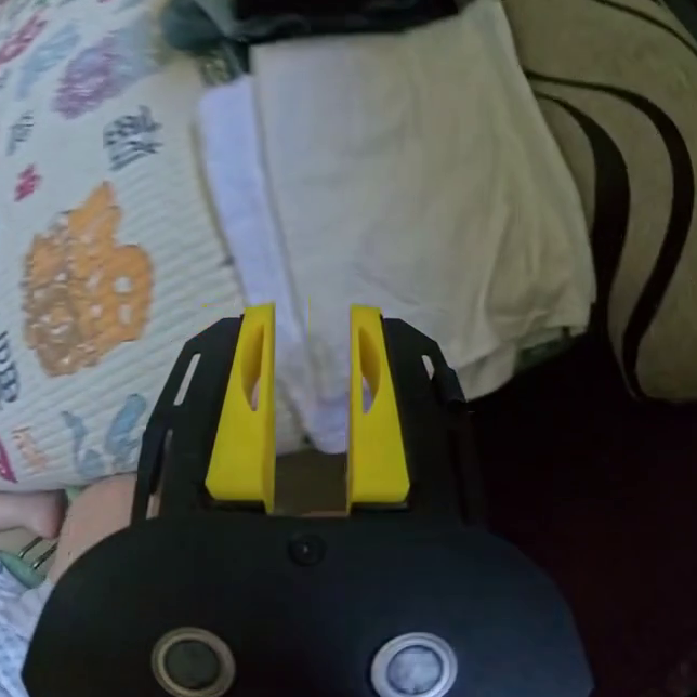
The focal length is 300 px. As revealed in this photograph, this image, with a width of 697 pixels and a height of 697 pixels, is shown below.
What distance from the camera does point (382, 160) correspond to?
7.45 inches

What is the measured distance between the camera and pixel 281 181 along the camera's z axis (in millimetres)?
179

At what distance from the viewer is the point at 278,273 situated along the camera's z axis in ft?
0.615

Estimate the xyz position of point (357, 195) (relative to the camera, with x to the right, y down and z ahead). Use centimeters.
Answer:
(0.8, -10.3, 18.9)

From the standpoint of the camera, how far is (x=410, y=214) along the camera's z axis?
0.654 ft

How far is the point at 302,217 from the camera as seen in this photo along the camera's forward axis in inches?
7.24

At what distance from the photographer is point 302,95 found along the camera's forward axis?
17.4cm

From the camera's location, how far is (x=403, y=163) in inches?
7.59

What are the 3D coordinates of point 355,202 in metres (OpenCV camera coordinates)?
(0.006, -0.098, 0.190)

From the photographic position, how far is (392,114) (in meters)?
0.186

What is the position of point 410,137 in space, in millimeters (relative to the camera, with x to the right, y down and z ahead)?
(52, -159, 196)

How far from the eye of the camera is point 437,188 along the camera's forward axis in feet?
0.664
